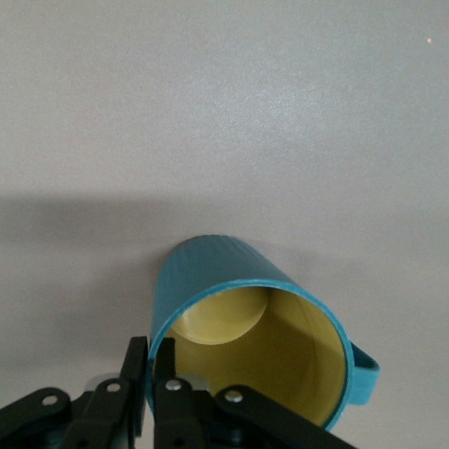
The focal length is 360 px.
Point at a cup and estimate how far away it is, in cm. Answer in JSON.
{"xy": [243, 325], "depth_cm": 21.9}
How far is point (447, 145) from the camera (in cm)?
21.6
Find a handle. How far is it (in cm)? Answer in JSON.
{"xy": [366, 374], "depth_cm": 14.8}
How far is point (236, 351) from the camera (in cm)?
21.0
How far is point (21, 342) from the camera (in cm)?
23.8
